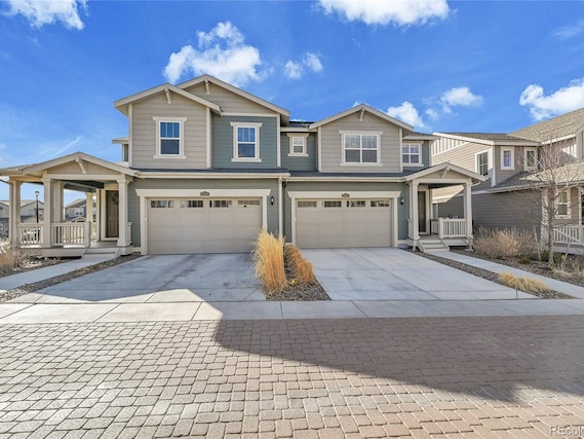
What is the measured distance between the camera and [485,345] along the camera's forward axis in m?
4.00

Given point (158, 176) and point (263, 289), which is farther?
point (158, 176)

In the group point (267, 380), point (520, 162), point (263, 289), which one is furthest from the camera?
point (520, 162)

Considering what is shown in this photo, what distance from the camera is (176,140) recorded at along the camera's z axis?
1282 centimetres

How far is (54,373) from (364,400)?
134 inches

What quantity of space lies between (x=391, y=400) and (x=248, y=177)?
1051 centimetres

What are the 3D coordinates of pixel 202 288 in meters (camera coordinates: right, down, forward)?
(-2.16, 1.65, 6.86)

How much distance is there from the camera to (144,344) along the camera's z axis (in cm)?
393

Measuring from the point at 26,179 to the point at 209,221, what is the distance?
8.13 m

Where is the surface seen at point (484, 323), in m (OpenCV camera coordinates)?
(3.24, 1.74, 4.88)

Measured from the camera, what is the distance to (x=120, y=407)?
2647 mm

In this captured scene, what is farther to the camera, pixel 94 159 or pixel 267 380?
pixel 94 159

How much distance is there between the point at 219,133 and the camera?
13.4 m

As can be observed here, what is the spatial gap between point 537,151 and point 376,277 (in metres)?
16.6

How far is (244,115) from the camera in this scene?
13624 mm

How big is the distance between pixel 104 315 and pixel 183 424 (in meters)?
3.57

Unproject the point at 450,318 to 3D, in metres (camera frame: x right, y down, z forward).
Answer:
(2.78, 1.73, 5.09)

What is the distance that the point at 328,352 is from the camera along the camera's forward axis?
3746mm

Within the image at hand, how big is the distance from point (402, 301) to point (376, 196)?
8474 millimetres

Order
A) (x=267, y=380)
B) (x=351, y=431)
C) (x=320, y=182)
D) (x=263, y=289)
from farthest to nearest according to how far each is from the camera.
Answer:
(x=320, y=182) > (x=263, y=289) > (x=267, y=380) > (x=351, y=431)

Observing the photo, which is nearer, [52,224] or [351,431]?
[351,431]

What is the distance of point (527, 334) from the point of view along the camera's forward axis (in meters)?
4.42

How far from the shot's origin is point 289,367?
337 centimetres
